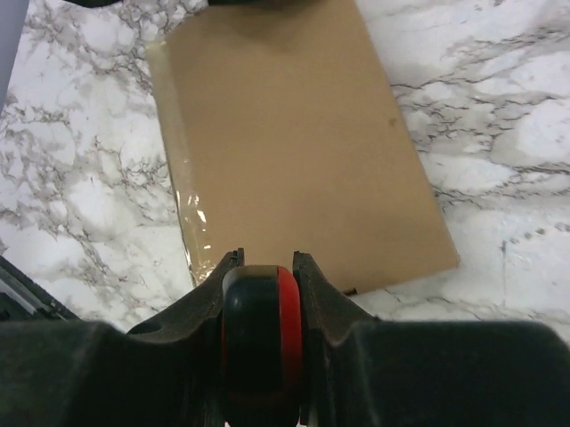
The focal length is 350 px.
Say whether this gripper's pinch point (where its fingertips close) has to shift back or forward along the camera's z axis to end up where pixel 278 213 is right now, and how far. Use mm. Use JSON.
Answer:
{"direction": "forward", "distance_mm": 101}

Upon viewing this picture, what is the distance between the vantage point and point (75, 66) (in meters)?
0.47

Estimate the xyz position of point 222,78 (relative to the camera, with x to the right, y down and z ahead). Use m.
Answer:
(-0.051, -0.108, 0.272)

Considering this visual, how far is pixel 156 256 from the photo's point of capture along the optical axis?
38.1 cm

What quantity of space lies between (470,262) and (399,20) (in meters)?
0.20

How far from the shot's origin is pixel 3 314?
0.49m

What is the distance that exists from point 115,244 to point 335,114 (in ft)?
1.02

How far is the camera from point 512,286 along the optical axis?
0.768ft

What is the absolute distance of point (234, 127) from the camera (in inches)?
10.48

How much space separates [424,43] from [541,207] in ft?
0.49

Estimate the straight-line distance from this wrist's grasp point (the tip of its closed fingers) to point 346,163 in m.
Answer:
0.11

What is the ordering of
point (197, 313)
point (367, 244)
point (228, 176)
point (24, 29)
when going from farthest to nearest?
point (24, 29), point (228, 176), point (367, 244), point (197, 313)

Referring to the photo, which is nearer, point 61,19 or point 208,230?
point 208,230

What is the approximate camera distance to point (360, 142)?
0.762 ft

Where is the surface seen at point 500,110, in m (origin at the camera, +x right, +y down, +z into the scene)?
(0.151, -0.074, 0.244)

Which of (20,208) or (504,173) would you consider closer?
(504,173)

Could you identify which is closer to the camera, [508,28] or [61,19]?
[508,28]

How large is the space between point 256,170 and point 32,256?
419mm

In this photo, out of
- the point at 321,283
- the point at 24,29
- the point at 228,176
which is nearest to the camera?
the point at 321,283

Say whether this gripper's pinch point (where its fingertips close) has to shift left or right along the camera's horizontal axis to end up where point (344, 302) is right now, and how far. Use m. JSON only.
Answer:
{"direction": "right", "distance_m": 0.020}

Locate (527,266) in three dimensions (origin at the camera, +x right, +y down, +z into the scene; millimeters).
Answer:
(161, 34, 231)

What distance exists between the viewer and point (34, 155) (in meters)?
0.50

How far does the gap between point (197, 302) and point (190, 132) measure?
0.714 feet

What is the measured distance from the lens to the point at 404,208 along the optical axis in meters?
0.22

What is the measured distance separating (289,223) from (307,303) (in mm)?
158

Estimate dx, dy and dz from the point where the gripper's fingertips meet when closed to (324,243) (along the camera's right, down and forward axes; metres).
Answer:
(0.031, -0.001, 0.089)

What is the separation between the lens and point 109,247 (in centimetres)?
41.6
